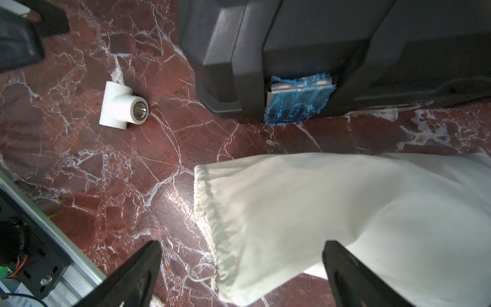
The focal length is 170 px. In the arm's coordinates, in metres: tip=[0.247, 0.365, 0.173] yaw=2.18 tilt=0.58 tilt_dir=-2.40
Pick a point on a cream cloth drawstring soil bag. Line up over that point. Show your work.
Cream cloth drawstring soil bag: at (248, 192)
Where the gripper would land: (245, 231)
Error right in the picture ≈ 0.001 m
Error up in the picture ≈ 0.025 m
Picture right, in the arm's axes = (cos(yaw), sin(yaw)) = (cos(2.18), sin(2.18)) = (-0.572, 0.820)
Picture up, in the arm's axes = (-sin(yaw), cos(yaw)) = (-0.820, -0.572)
Move = error right * picture right + error up * picture up = 0.001 * (-0.572, 0.820) + 0.025 * (-0.820, -0.572) = (-0.021, -0.013) m
Target = tip + move = (0.247, 0.365) + (-0.021, -0.013) = (0.226, 0.352) m
Length of the move = sqrt((-0.021)^2 + (-0.013)^2) = 0.025 m
Already lined up (within 0.02 m)? 0.025 >= 0.02, so no
